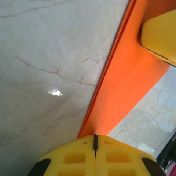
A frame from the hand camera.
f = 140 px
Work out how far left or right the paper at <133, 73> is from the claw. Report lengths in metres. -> 0.027 m to the right.
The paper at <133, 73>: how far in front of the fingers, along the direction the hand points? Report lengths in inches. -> 1.1 in.
